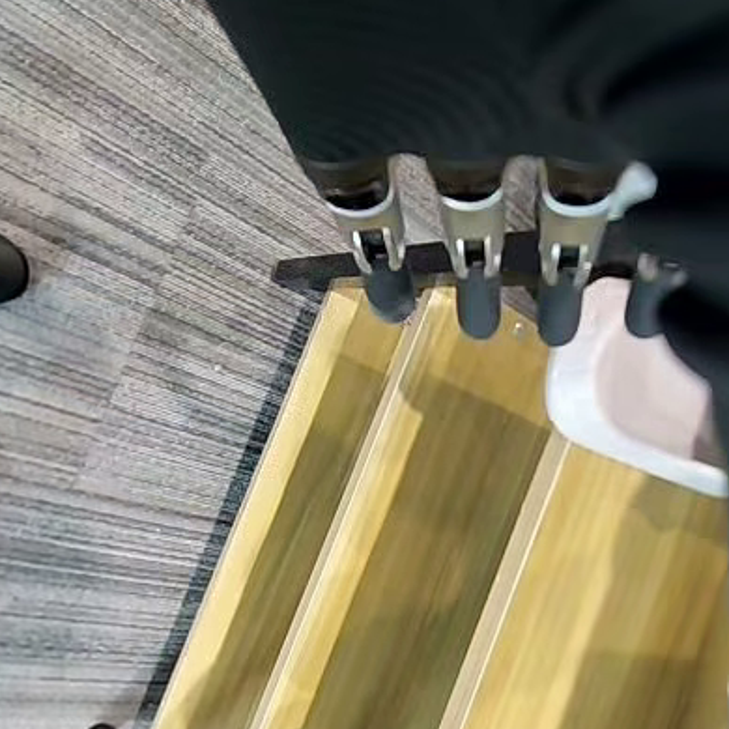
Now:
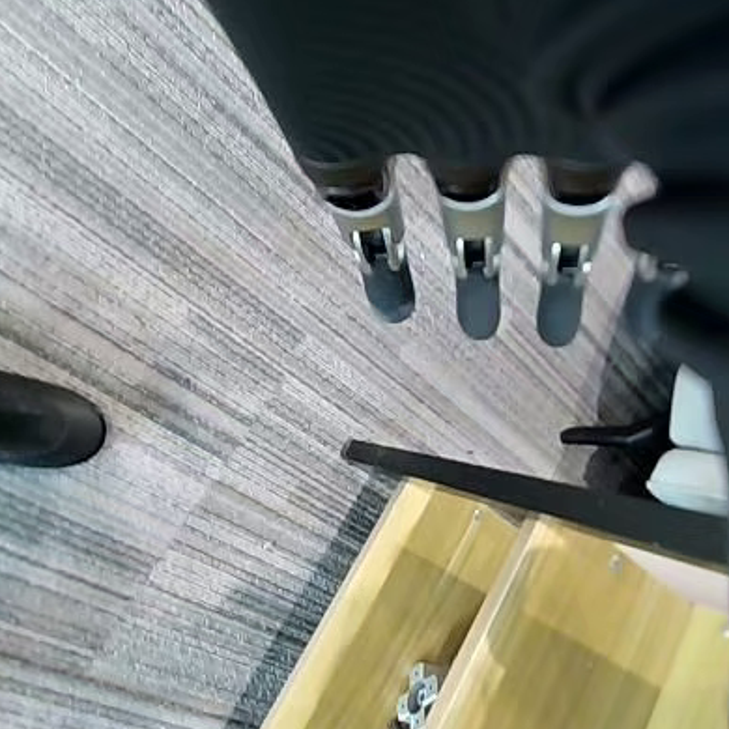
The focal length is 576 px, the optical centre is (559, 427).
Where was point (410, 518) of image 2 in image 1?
[341, 325]
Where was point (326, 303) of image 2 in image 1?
[223, 117]
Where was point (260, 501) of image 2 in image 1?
[201, 327]
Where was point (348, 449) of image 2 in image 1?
[277, 271]
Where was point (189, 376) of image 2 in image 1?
[99, 205]
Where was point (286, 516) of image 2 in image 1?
[230, 340]
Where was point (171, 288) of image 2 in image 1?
[57, 113]
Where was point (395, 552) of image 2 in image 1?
[331, 358]
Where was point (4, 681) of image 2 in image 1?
[2, 496]
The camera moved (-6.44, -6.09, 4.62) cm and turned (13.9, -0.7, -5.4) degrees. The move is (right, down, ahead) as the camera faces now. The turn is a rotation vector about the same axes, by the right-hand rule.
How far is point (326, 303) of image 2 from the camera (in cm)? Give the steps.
In image 1: (223, 117)
Lens distortion: small
With the camera's turn undone = (223, 117) rotated by (-13.9, 0.7, 5.4) degrees = (285, 255)
Parallax in y = 255 − 303 = -48 px
Pixels from centre = 255 − 427 = -172 px
Depth = (focal length × move down − pixels from centre × move ahead) / parallax = (576 × (-6.09) − (-172) × 4.62) / (-48) = (-3507.84 − (-794.64)) / (-48) = -2713.2 / (-48) = 56.5 cm
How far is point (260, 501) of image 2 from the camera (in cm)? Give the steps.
In image 1: (201, 327)
Lens distortion: small
With the camera's turn undone = (201, 327) rotated by (-13.9, 0.7, 5.4) degrees = (222, 436)
Parallax in y = 436 − 501 = -65 px
Pixels from centre = 436 − 427 = 9 px
Depth = (focal length × move down − pixels from centre × move ahead) / parallax = (576 × (-6.09) − 9 × 4.62) / (-65) = (-3507.84 − 41.58) / (-65) = -3549.42 / (-65) = 54.6 cm
